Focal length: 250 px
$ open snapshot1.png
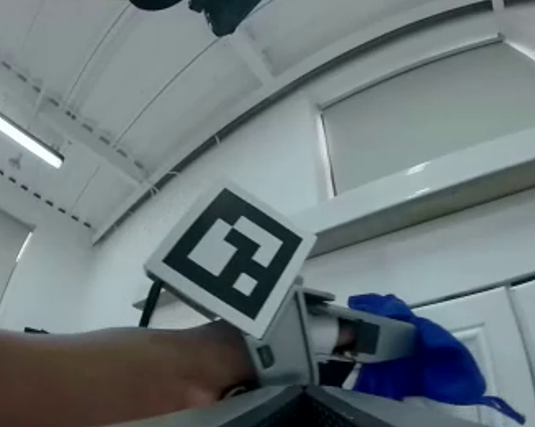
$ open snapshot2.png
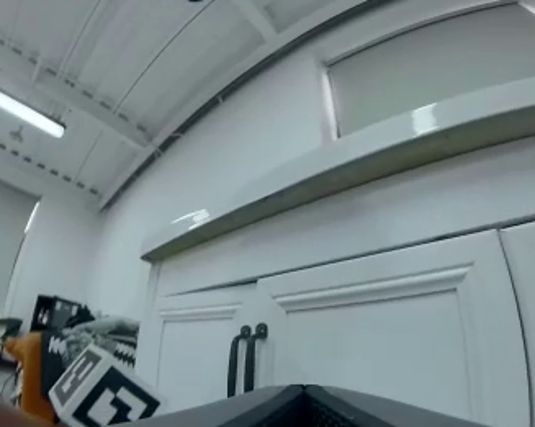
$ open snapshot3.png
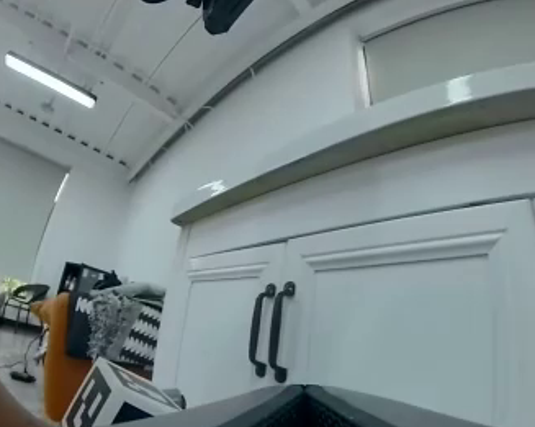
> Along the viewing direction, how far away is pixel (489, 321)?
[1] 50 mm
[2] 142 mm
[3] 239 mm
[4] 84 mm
2
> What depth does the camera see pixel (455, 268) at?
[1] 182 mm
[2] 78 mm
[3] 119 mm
1
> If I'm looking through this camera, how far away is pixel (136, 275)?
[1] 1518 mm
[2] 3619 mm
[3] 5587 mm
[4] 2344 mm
4
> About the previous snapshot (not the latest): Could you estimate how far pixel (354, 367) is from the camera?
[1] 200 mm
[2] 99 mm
1
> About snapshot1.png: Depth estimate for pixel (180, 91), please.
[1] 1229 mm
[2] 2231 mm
2
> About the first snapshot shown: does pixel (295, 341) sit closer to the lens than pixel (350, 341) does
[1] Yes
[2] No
1
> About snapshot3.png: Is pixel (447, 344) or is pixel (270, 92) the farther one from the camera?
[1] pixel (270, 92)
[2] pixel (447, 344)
1
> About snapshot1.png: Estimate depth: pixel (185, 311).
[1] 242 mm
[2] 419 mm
2
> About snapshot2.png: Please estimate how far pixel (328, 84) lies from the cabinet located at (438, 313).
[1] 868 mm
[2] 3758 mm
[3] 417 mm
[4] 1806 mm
4
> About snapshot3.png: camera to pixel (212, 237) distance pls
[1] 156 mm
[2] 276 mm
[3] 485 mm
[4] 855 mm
3
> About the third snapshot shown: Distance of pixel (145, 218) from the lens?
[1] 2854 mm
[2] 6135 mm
1
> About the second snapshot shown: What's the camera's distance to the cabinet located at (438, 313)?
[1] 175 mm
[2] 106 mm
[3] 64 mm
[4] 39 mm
1
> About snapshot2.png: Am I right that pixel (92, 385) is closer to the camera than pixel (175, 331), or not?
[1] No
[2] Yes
2
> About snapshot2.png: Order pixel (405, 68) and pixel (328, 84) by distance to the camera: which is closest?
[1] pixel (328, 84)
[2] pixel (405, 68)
2
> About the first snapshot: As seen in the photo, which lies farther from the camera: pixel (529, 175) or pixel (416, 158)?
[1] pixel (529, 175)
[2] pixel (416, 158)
2
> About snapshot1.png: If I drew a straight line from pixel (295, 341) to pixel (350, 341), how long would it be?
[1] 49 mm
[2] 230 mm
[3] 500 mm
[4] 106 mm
1
